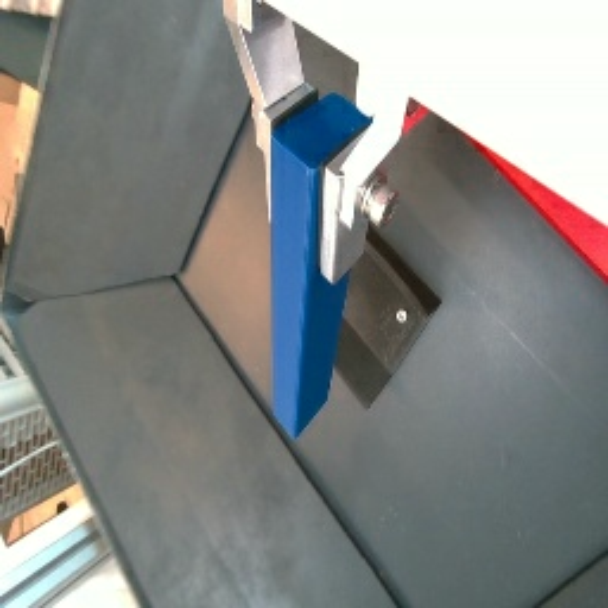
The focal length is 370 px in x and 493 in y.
Of pixel column 442, row 438 and pixel column 554, row 314, the camera is farther from pixel column 442, row 438.
Looking through the camera, pixel column 528, row 516 is about 14 inches away.
The depth of pixel column 473, row 188 is 14 inches.
The 3D distance between pixel column 469, row 378 and pixel column 528, row 516 comes to 4 inches.
The estimated depth of pixel column 469, row 378 from the camera is 14 inches.
Measured from the camera, pixel column 454, row 160 is 14 inches away.
In the real scene, pixel column 442, row 438 and pixel column 554, row 314 are separated by 5 inches, point to point.
